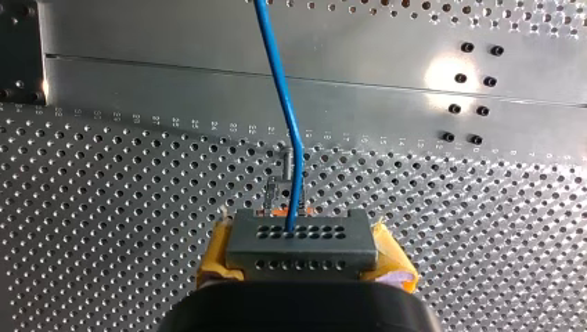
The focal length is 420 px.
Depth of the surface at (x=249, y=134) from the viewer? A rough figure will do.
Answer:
It's roughly 44 centimeters from the lens.
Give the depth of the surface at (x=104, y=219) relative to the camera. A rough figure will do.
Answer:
Depth: 47 centimeters.
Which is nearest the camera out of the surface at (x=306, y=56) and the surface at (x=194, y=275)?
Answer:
The surface at (x=306, y=56) is closest.
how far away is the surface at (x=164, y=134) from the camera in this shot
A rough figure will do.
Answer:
It's roughly 44 centimeters from the lens.
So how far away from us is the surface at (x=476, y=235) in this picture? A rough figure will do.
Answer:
48 centimeters from the camera.
